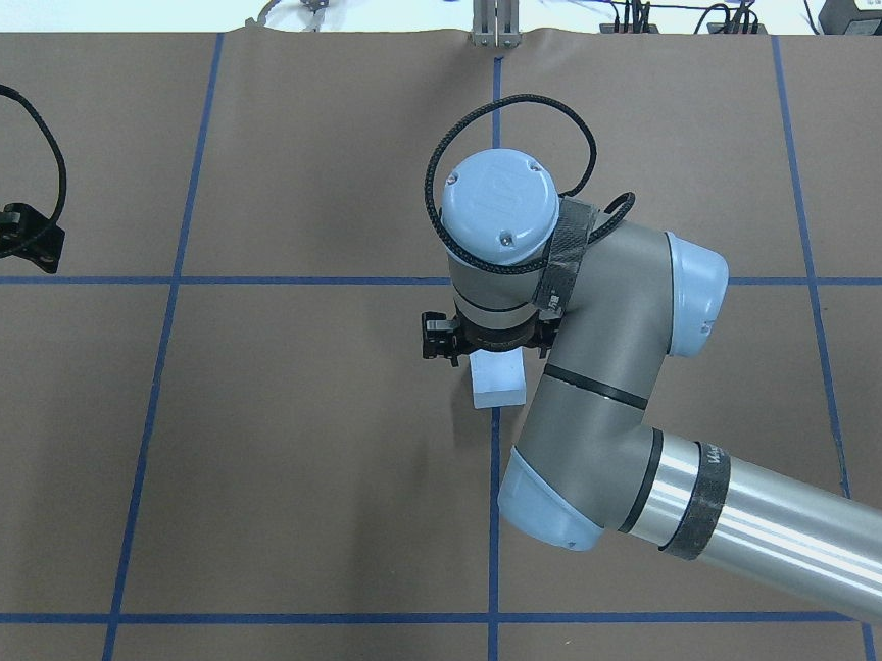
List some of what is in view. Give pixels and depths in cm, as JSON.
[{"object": "aluminium frame post", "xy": [495, 22], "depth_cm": 99.2}]
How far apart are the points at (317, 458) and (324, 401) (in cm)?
6.9
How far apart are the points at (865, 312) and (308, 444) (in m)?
0.70
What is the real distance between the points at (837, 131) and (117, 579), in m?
1.05
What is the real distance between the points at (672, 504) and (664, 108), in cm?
70.8
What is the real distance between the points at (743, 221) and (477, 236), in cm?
60.1
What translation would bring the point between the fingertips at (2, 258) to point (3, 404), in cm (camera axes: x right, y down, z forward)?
-11.6, 14.5, 16.4
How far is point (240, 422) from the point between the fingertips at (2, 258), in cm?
28.2
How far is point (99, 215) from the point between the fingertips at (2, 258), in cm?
28.5
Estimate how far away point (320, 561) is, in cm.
77.7
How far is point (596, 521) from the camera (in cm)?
47.1
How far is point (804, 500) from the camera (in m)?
0.47
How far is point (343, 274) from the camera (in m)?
0.90
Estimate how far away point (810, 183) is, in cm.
95.8
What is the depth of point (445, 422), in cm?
83.2
